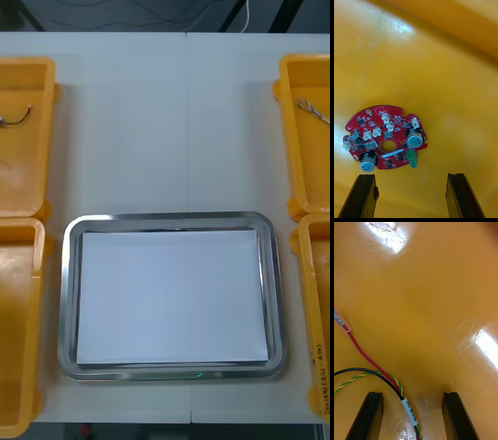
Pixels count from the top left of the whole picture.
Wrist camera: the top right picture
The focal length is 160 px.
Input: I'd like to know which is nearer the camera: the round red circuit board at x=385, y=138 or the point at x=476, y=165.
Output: the round red circuit board at x=385, y=138
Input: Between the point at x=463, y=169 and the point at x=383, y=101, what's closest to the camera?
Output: the point at x=383, y=101
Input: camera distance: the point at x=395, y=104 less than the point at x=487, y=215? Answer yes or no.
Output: yes
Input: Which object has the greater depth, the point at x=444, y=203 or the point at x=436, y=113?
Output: the point at x=444, y=203
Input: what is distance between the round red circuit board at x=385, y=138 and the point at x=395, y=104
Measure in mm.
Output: 40 millimetres
